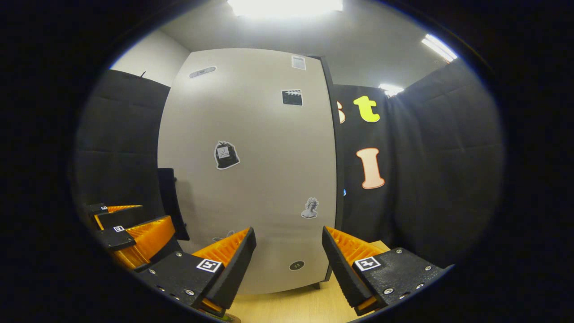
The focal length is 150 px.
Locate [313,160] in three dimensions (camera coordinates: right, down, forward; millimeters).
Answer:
(48, -9, 266)

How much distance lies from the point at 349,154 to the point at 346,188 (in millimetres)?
229

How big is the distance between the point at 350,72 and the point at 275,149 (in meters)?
1.332

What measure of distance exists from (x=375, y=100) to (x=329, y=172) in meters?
1.047

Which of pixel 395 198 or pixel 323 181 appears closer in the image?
pixel 323 181

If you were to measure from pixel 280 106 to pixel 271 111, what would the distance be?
0.021 metres

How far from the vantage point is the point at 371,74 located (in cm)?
92.0

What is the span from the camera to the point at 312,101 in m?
0.271

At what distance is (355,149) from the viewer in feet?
2.693

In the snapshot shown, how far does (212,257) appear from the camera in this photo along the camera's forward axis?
7.6 centimetres

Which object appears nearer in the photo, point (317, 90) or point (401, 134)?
point (317, 90)

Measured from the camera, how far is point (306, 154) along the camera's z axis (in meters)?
0.261

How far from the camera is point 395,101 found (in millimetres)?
777

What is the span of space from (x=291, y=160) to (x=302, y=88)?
0.178m

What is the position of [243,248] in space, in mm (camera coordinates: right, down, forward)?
(-39, 82, 101)

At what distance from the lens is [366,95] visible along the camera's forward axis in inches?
35.20

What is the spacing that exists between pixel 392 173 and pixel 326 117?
789mm

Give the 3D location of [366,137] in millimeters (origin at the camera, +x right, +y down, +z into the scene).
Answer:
(517, -201, 830)

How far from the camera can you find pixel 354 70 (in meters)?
0.965

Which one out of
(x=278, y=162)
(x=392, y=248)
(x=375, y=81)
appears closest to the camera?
(x=278, y=162)

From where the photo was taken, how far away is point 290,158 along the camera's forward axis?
9.79 inches

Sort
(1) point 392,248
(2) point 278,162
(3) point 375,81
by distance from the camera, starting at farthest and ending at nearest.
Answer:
(3) point 375,81, (1) point 392,248, (2) point 278,162
